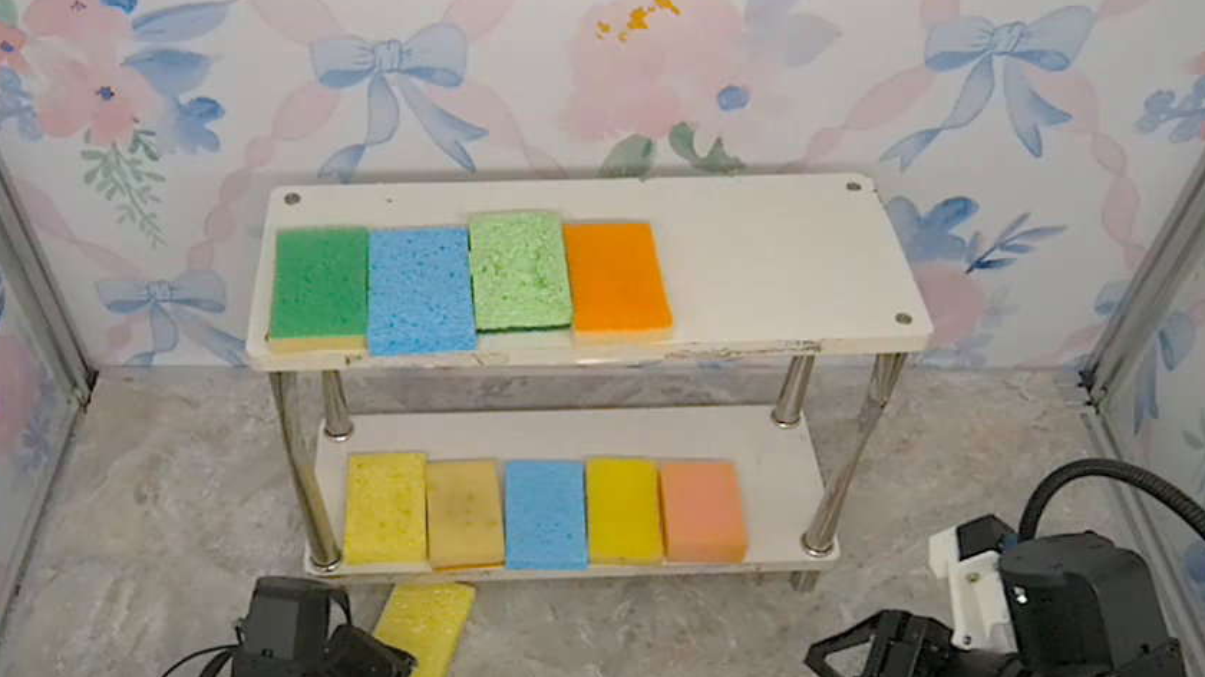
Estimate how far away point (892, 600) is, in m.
1.049
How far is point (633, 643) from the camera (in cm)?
101.3
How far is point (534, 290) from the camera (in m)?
0.778
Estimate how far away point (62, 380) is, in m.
1.238
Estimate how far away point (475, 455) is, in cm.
106.5
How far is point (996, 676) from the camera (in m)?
0.607
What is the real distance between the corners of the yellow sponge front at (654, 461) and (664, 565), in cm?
11.0
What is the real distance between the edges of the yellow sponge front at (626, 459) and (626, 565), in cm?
11.1
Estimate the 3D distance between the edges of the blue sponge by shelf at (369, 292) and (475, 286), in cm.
7.7
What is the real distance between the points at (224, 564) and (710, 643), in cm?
48.4
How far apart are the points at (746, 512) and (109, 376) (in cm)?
74.7
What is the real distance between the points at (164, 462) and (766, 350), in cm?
68.3
